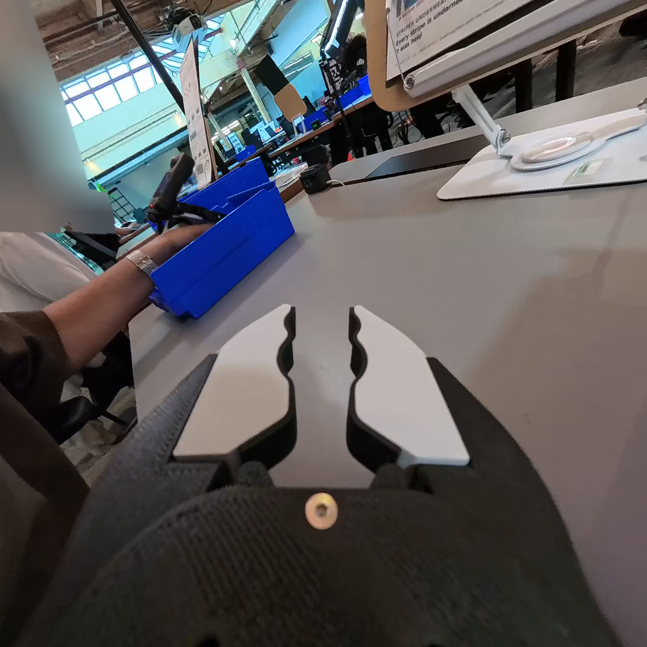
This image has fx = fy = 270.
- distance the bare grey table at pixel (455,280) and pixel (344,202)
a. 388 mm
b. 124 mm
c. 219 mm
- a.
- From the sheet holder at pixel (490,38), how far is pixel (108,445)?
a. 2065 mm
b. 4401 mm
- a.
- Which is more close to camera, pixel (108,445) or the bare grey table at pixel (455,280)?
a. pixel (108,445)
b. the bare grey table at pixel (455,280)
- b.
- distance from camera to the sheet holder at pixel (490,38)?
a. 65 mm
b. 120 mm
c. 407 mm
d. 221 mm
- d.
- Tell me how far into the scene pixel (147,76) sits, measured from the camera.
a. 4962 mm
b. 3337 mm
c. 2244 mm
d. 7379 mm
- a.
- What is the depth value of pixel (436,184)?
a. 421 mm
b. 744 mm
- a.
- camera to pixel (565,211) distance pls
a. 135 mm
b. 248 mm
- b.
